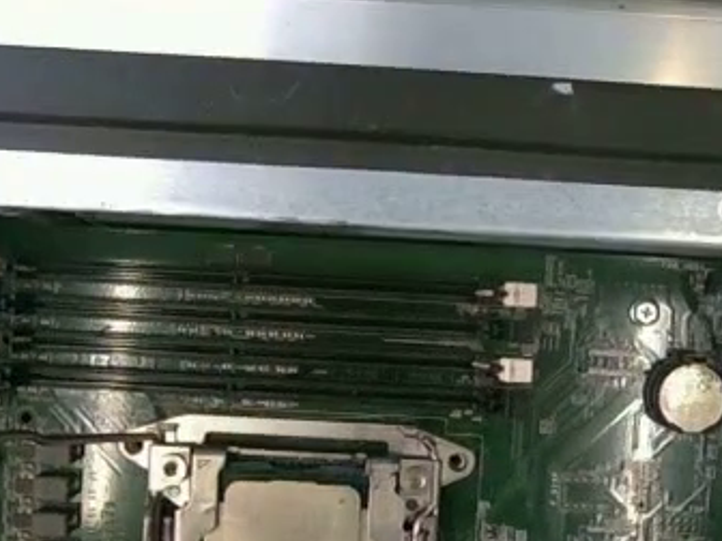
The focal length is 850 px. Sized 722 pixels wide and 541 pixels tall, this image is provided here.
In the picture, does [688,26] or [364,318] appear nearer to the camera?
[364,318]

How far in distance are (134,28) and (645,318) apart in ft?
0.608

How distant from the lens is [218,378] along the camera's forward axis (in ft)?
0.813

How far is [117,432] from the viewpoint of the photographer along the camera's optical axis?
24.7 cm

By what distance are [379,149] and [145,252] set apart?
16.4cm

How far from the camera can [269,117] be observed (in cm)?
9.9

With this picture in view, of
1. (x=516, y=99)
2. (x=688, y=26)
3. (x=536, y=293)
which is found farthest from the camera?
(x=688, y=26)

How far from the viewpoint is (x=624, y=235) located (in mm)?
101

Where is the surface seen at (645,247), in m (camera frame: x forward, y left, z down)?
(0.107, -0.036, -0.003)

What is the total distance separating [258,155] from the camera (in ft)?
0.328

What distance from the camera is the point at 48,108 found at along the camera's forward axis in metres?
0.099

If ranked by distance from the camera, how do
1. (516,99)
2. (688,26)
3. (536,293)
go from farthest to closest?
1. (688,26)
2. (536,293)
3. (516,99)

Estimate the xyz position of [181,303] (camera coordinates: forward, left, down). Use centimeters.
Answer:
(24.9, 5.2, 1.0)

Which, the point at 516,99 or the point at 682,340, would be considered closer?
the point at 516,99

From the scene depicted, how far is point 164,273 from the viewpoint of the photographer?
249 millimetres

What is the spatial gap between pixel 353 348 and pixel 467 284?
0.125 ft

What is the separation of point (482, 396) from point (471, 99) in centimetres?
16.0

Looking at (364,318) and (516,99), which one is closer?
(516,99)

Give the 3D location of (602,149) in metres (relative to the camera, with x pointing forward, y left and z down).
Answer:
(0.100, -0.028, -0.014)

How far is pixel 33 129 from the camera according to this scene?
0.100 metres

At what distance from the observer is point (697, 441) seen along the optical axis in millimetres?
251

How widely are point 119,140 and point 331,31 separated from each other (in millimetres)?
191

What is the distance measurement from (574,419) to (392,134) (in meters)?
0.173
